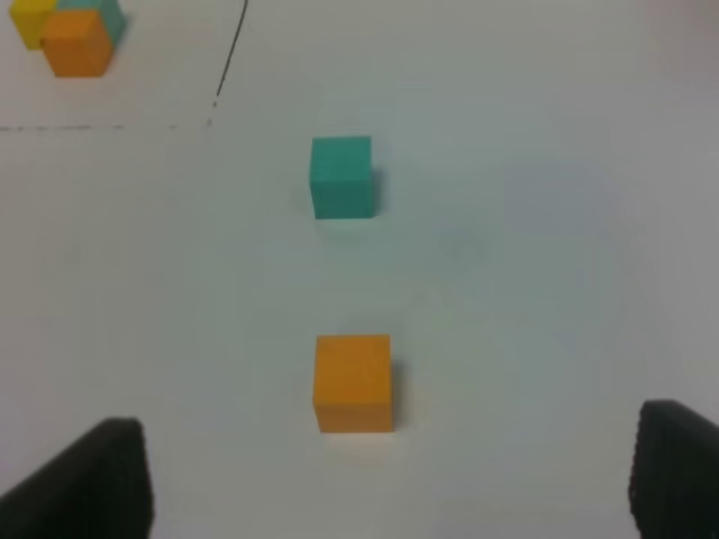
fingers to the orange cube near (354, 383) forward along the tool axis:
20.2 centimetres.
